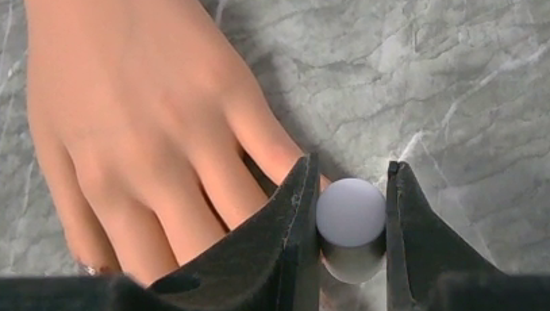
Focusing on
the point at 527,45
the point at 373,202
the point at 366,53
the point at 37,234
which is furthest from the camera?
the point at 37,234

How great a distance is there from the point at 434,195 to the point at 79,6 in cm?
13.1

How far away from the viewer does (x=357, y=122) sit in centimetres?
19.7

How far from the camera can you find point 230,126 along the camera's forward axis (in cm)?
19.8

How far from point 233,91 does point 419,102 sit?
0.201 ft

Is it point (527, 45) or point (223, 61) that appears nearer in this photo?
point (527, 45)

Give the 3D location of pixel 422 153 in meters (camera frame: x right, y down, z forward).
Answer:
(0.048, -0.001, 0.186)

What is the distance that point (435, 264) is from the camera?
0.08 metres

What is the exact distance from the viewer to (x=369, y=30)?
195 mm

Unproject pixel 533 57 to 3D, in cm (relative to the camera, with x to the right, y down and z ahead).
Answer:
(8.0, -3.0, 17.0)

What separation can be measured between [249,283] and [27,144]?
21.2 cm

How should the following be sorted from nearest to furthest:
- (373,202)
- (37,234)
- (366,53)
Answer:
(373,202)
(366,53)
(37,234)

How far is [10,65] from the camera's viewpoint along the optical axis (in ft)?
0.89

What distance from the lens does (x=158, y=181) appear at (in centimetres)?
19.8

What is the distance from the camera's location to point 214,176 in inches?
7.73

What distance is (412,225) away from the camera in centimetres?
9.7

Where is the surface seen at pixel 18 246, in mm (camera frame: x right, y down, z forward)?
(-103, 36, 265)

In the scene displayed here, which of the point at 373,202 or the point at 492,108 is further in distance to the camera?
the point at 492,108

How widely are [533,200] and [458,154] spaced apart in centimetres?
2.7

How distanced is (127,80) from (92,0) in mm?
30

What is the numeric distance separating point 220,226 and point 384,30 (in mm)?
84

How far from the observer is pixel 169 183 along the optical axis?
19.8 centimetres

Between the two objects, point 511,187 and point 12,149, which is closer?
point 511,187
